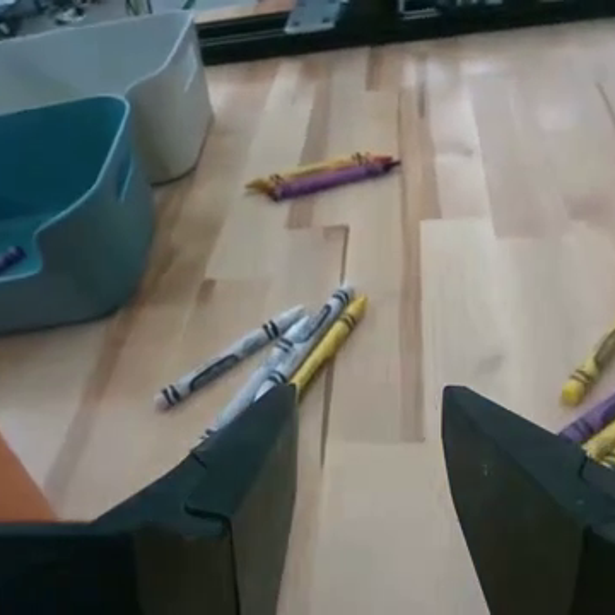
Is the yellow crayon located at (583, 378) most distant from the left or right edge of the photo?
left
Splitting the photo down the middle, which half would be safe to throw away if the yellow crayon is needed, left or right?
left
